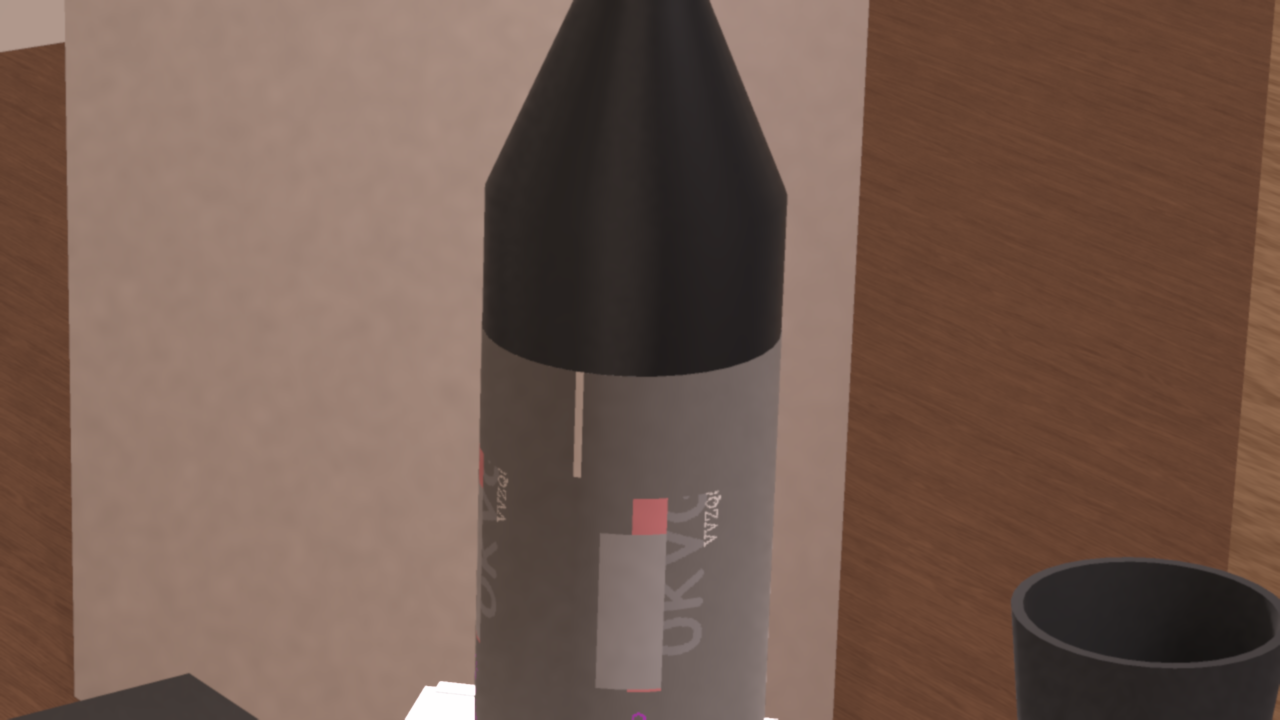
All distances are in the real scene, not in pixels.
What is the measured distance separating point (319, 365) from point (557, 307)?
256.4cm

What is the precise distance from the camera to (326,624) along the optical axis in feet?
12.088

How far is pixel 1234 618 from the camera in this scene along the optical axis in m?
1.102

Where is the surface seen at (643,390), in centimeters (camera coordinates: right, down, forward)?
(0.1, 0.7, 106.7)

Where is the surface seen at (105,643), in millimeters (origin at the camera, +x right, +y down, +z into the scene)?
(-495, 262, 4019)

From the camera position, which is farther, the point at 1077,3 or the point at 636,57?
the point at 1077,3

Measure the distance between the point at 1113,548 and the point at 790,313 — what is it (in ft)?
4.002

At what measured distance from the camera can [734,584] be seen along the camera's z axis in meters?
1.098

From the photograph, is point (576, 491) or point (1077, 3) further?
point (1077, 3)

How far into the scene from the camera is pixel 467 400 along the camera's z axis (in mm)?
3441

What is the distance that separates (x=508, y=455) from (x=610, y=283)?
5.8cm

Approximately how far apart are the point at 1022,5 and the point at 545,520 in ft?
18.149

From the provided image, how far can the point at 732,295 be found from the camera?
3.503 feet

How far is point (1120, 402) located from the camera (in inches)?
194.52

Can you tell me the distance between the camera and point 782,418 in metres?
3.418

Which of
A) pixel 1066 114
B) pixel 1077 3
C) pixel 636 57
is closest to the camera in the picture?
pixel 636 57

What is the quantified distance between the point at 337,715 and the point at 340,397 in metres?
0.289

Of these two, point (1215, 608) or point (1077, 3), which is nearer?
point (1215, 608)

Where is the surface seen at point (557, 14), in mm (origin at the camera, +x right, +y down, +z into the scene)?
(-62, -258, 3244)

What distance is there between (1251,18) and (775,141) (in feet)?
10.882

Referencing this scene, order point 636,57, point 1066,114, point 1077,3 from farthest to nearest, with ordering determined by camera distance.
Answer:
1. point 1077,3
2. point 1066,114
3. point 636,57

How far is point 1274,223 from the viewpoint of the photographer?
3.229 m

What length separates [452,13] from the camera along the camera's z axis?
3359 millimetres
